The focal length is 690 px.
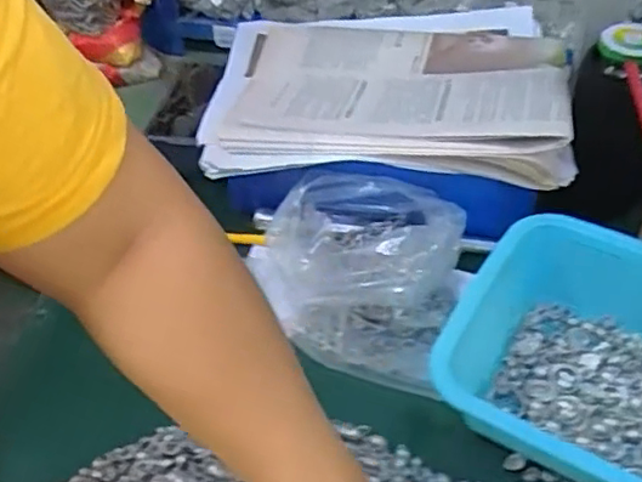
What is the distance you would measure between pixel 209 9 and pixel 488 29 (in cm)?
191.7

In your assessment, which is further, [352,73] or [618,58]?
[352,73]

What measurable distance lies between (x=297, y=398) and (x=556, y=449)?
0.160m

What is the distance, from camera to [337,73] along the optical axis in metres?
0.655

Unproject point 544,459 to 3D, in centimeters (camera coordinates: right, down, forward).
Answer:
(14.8, 14.5, 45.8)

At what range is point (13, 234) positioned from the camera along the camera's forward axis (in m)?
0.273

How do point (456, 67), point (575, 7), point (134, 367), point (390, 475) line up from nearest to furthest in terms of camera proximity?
1. point (134, 367)
2. point (390, 475)
3. point (456, 67)
4. point (575, 7)

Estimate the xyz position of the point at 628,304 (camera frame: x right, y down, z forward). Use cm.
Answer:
(23.3, 4.8, 52.2)

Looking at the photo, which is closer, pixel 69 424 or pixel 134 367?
pixel 134 367

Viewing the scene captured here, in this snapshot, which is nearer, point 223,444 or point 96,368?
point 223,444

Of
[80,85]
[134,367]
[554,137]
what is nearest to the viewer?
[80,85]

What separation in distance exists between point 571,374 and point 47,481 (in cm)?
37.4

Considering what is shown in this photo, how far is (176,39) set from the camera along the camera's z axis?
7.900 ft

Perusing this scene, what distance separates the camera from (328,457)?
35.0 cm

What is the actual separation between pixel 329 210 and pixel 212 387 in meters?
0.274

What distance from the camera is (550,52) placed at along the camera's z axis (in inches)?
23.71

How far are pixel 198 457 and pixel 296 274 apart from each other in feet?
0.502

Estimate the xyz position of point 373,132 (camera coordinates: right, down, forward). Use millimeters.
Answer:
(42, -86, 548)

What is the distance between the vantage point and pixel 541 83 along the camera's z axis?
0.574 metres

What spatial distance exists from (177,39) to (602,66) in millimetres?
2085

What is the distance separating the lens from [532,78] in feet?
1.887

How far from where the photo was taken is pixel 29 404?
1.686 feet

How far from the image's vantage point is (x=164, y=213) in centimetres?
32.4
